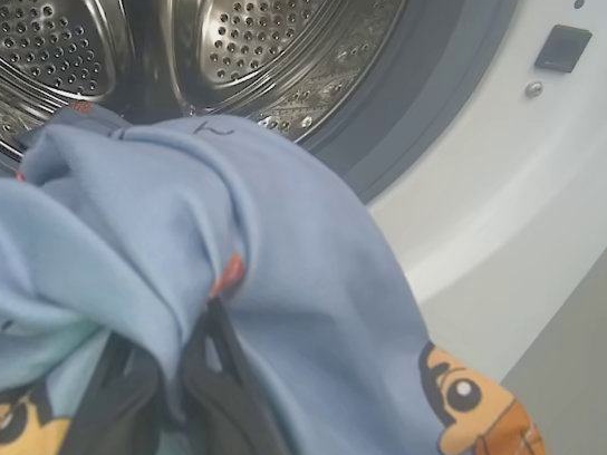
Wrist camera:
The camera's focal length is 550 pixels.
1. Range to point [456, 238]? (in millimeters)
about 344 mm
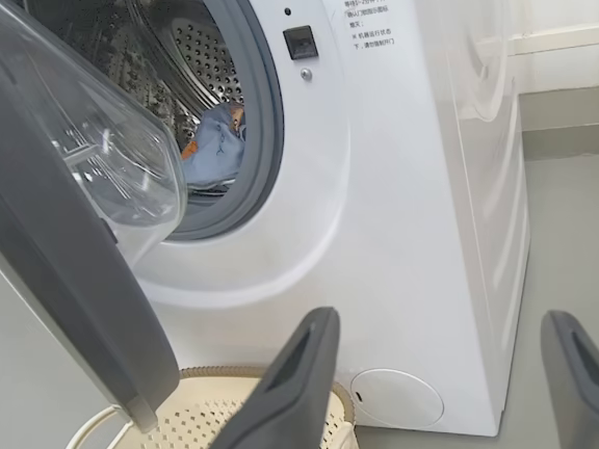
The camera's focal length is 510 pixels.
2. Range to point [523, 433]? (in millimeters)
about 513 mm
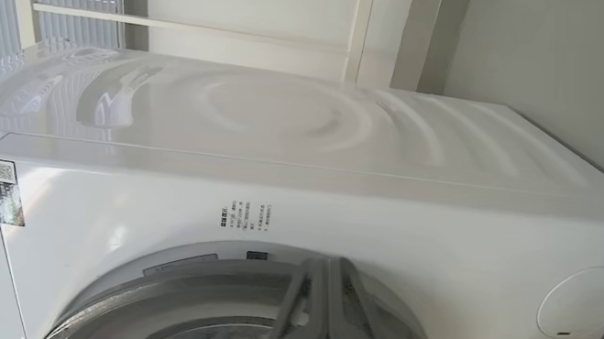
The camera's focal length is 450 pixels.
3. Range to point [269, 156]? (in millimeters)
about 443 mm
